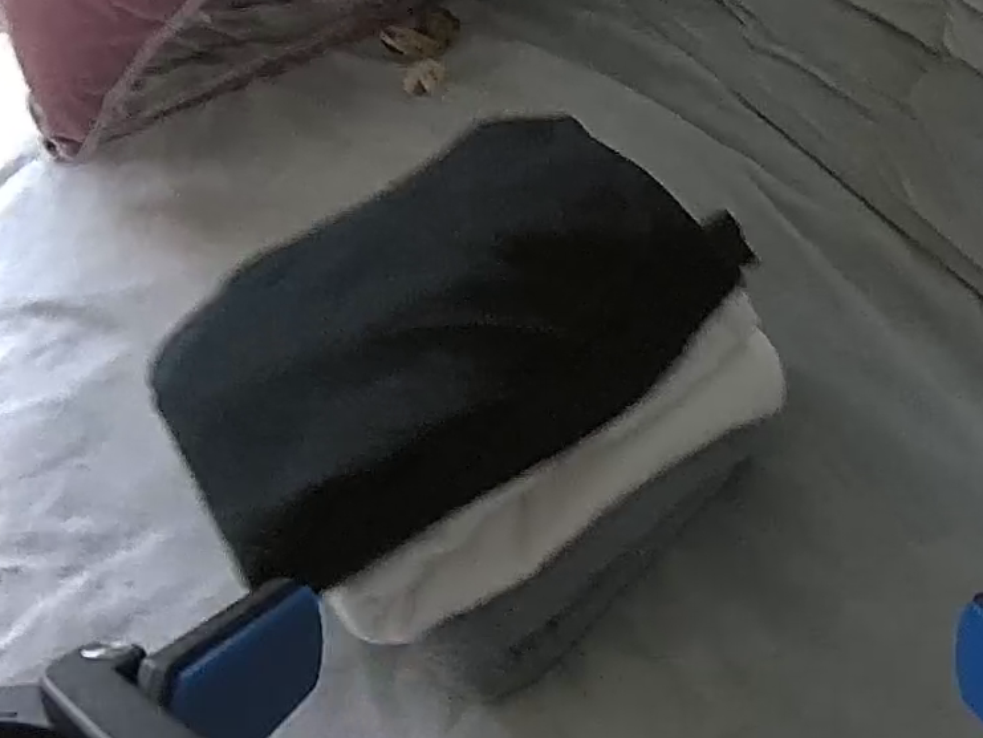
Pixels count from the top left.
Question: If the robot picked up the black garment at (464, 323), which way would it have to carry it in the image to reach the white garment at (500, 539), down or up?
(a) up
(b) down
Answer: b

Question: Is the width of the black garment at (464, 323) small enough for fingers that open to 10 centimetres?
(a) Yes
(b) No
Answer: b

